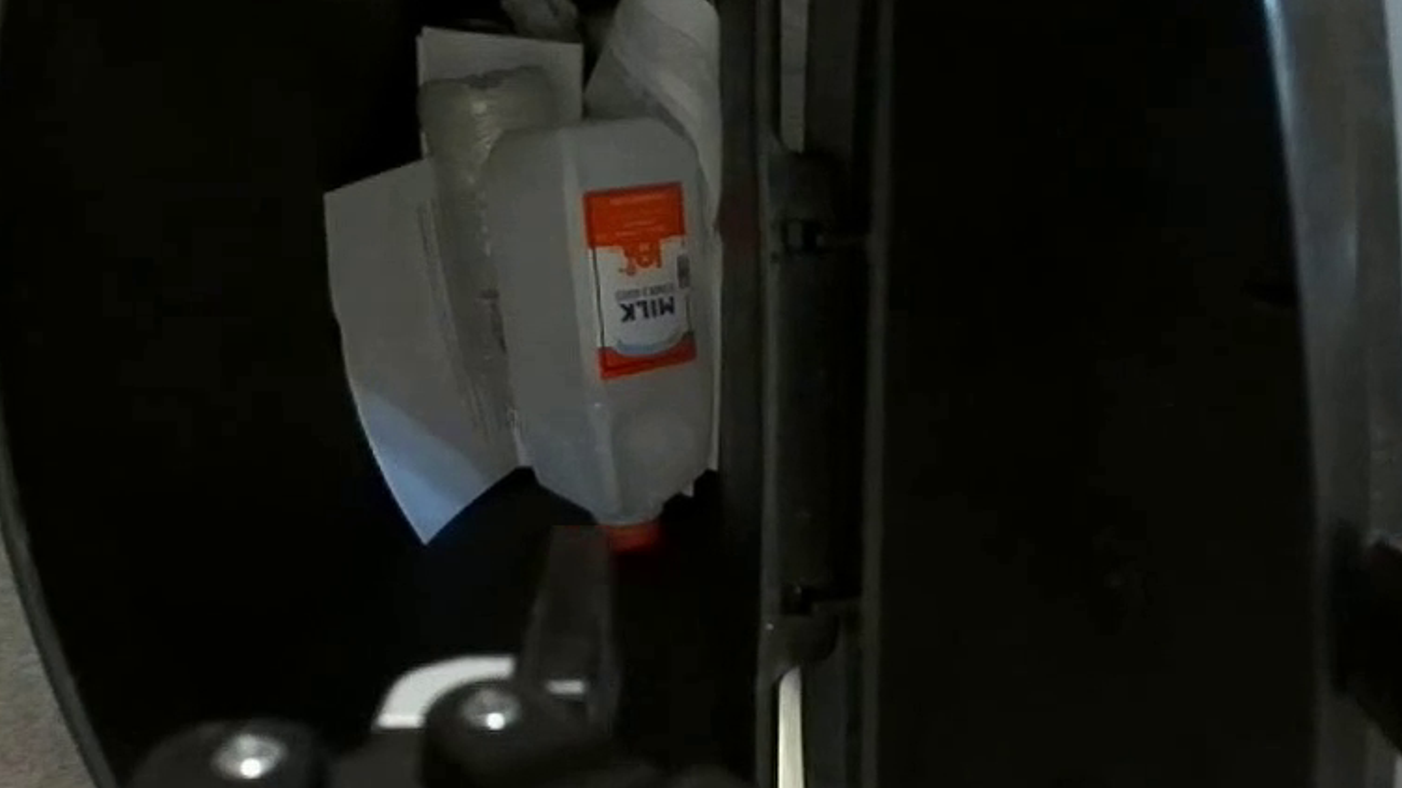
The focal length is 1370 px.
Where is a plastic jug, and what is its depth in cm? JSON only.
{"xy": [591, 196], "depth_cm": 72.6}
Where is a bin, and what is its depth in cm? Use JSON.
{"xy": [1039, 503], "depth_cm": 34.4}
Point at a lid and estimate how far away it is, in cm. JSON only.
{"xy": [1097, 118], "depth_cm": 28.9}
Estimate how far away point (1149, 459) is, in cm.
27.7
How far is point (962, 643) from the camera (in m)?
0.405
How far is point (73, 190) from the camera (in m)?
0.483
